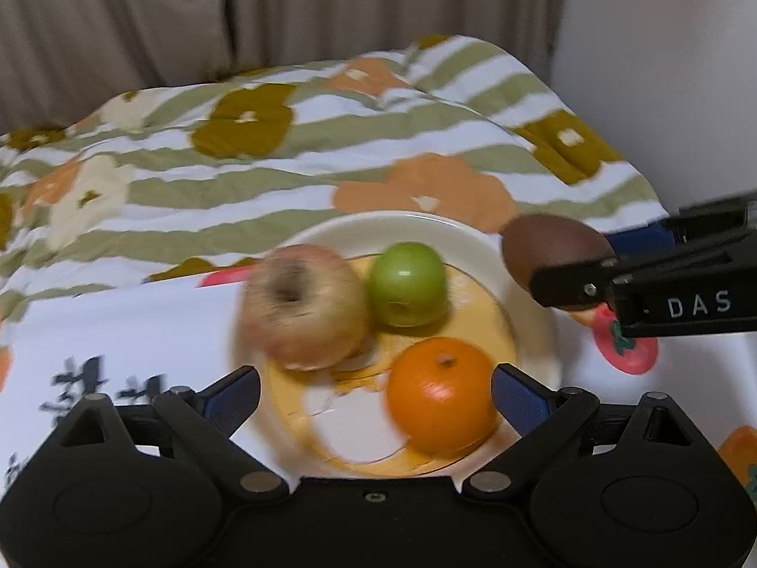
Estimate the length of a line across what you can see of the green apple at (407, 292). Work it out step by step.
Physical size ≈ 5.2 cm
Edge pixels: (407, 241), (407, 327)
Size in the image = 327 - 241 = 86 px
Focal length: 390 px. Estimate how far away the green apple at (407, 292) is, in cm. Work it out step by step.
Depth = focal length × physical size / size in the image = 390 × 5.2 / 86 = 23.6 cm
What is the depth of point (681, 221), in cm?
15.5
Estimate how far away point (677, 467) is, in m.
0.052
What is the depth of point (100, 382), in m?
0.235
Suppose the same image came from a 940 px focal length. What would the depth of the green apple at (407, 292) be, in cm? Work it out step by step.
Depth = focal length × physical size / size in the image = 940 × 5.2 / 86 = 56.8 cm
